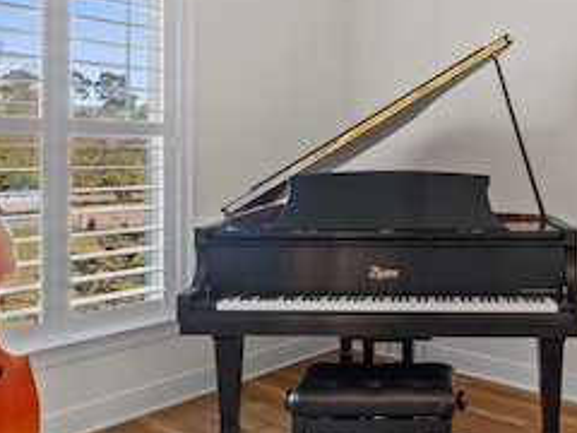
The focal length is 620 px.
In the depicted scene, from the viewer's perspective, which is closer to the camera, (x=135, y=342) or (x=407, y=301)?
(x=407, y=301)

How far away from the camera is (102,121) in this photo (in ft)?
10.2

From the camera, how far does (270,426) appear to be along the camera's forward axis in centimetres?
305

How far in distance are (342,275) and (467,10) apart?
181 centimetres

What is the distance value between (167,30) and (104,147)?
67cm

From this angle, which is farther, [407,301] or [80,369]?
[80,369]

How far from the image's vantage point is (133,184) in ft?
10.7

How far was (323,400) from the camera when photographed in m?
2.10

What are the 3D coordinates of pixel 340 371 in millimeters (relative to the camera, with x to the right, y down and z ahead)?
(214, 550, 2331)

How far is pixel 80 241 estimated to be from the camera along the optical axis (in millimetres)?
3113

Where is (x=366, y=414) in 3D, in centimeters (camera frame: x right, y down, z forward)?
(28, 63, 208)

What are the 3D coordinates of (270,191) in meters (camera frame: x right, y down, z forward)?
(-0.05, -0.12, 2.82)

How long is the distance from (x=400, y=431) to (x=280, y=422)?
3.79 feet

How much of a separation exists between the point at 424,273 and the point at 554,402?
0.71 meters

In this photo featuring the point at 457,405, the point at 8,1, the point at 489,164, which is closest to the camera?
the point at 457,405

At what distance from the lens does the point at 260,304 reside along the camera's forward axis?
251 centimetres

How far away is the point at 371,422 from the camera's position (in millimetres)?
2077

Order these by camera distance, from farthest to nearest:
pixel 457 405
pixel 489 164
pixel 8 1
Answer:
pixel 489 164 → pixel 8 1 → pixel 457 405

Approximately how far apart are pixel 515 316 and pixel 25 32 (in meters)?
2.34

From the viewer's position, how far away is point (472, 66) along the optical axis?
240 centimetres

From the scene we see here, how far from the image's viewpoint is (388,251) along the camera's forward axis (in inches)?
98.1

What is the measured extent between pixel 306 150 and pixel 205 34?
0.93 meters

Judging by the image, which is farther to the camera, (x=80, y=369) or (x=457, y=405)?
(x=80, y=369)
